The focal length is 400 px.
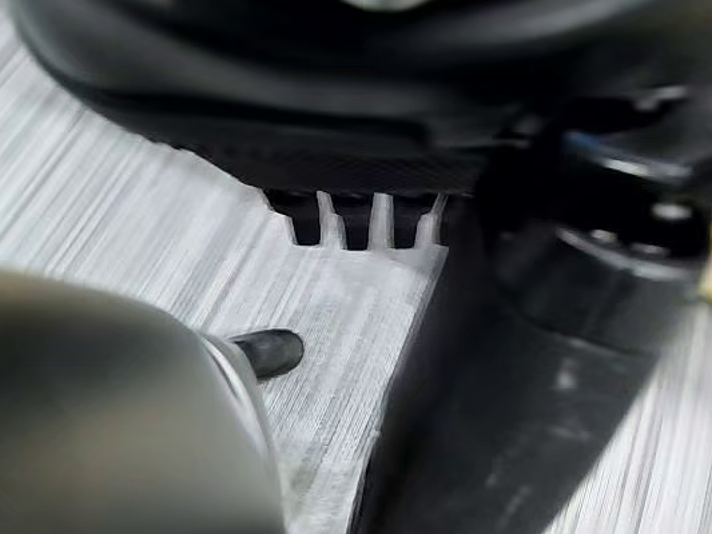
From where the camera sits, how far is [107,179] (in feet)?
2.232

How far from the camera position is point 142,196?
2.213 feet

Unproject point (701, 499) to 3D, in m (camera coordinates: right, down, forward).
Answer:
(0.553, 0.372, 0.593)

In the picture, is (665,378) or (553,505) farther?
(665,378)

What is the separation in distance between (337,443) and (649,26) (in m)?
0.602

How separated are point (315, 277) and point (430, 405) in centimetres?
59.3

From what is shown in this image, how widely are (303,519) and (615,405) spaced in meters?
0.594

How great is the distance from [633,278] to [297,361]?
0.586 meters

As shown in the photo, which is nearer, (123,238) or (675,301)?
(675,301)

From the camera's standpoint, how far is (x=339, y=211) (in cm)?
14.5

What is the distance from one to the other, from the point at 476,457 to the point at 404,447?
13mm

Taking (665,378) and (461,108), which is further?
(665,378)

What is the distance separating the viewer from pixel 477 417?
0.060 meters

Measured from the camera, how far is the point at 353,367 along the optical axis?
0.609 m

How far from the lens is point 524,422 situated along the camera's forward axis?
0.188ft

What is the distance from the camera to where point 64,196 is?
0.667 m

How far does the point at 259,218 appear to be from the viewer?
67.7 cm

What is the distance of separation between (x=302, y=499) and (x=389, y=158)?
59.6 centimetres

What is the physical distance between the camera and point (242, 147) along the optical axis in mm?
67

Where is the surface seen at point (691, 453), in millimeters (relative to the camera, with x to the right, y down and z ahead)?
(549, 304, 615)

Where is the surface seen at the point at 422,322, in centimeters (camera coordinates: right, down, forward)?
(1.1, 0.9, 6.7)
